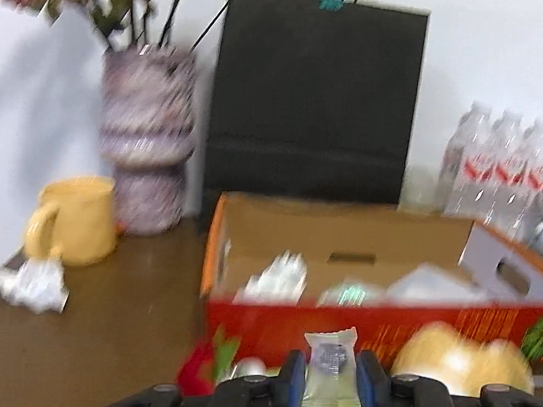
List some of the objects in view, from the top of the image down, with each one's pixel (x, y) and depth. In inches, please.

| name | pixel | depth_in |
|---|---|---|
| marbled purple vase | [148, 120] | 17.2 |
| clear plastic water bottle | [463, 175] | 23.7 |
| clear plastic water bottle | [506, 181] | 24.2 |
| yellow mug | [73, 224] | 15.1 |
| crumpled white tissue | [284, 281] | 13.6 |

